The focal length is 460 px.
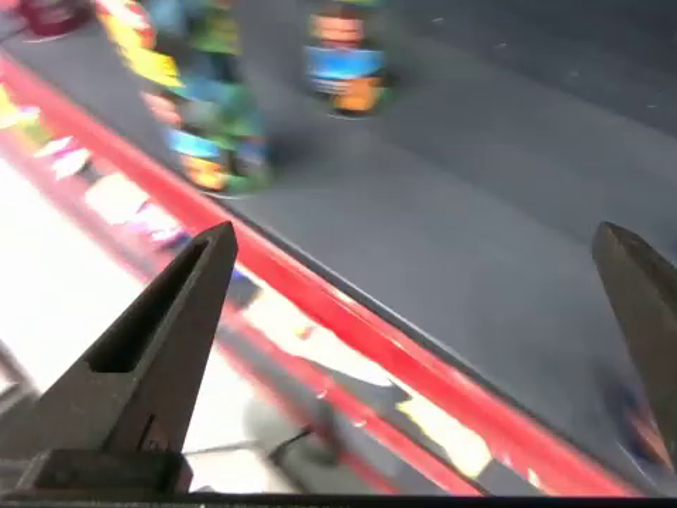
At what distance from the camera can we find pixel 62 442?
0.07m

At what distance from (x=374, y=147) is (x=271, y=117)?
105 mm

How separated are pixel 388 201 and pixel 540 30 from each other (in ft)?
0.71

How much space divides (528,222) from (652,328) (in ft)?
0.93

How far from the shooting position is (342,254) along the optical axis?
353 mm

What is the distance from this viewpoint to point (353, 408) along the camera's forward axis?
2.326ft

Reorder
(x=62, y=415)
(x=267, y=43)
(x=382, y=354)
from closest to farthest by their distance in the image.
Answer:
1. (x=62, y=415)
2. (x=382, y=354)
3. (x=267, y=43)

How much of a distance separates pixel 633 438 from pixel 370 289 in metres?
0.18

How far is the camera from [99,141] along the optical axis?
0.44 m

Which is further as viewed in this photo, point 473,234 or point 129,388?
point 473,234

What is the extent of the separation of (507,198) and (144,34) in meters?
0.28

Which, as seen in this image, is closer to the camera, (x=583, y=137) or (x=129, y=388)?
(x=129, y=388)

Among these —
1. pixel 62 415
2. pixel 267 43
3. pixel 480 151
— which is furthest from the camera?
pixel 267 43

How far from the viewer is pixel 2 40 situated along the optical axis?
1.771 ft

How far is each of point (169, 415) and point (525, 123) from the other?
41.6 cm

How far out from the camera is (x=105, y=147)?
1.442 feet

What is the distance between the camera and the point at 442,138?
0.41m

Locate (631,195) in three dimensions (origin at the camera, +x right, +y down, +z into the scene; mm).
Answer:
(244, -49, 367)

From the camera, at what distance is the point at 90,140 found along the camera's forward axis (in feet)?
1.46

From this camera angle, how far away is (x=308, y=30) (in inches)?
20.33

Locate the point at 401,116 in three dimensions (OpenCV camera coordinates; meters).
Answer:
(0.059, -0.129, 0.432)

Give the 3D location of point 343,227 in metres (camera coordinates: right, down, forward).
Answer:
(0.004, -0.020, 0.366)
